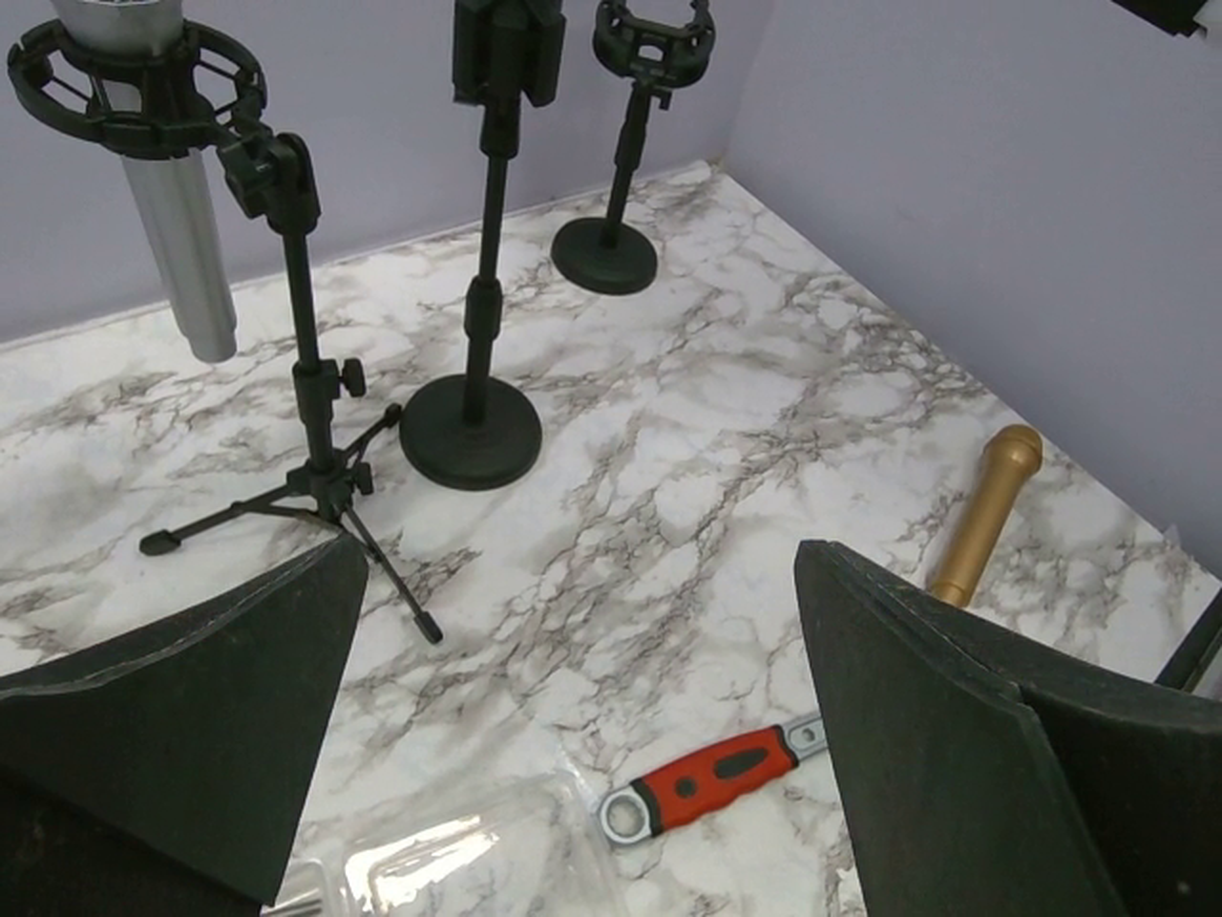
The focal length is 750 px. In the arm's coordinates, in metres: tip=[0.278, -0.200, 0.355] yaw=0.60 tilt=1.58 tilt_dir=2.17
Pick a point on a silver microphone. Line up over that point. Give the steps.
Silver microphone: pixel (172, 191)
Spot straight below the gripper: (476, 902)
Offset right in the picture ≈ -0.184 m
Offset up in the picture ≈ 0.237 m
Picture right, in the arm's axes = (cos(yaw), sin(yaw)) = (cos(0.60), sin(0.60)) = (0.825, 0.565)
Picture up, in the arm's axes = (-sin(yaw), cos(yaw)) = (-0.565, 0.825)
Move = offset right · picture right + offset up · picture up = -0.184 · (0.825, 0.565) + 0.237 · (-0.565, 0.825) = (-0.286, 0.092) m
Goal = tip + move = (0.278, -0.200) + (-0.286, 0.092) = (-0.008, -0.108) m
Distance to move = √((-0.286)² + 0.092²) = 0.300 m
Lined up to begin with (within 0.02 m)? 0.300 ≥ 0.02, so no
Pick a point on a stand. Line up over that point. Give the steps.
Stand: pixel (468, 428)
Spot straight below the gripper: (476, 902)
Offset right in the picture ≈ -0.044 m
Offset up in the picture ≈ 0.314 m
Picture right, in the arm's axes = (cos(yaw), sin(yaw)) = (cos(0.60), sin(0.60)) = (0.825, 0.565)
Picture up, in the arm's axes = (-sin(yaw), cos(yaw)) = (-0.565, 0.825)
Move = offset right · picture right + offset up · picture up = -0.044 · (0.825, 0.565) + 0.314 · (-0.565, 0.825) = (-0.214, 0.234) m
Goal = tip + move = (0.278, -0.200) + (-0.214, 0.234) = (0.064, 0.034) m
Distance to move = √((-0.214)² + 0.234²) = 0.317 m
Lined up to begin with (within 0.02 m)? 0.317 ≥ 0.02, so no
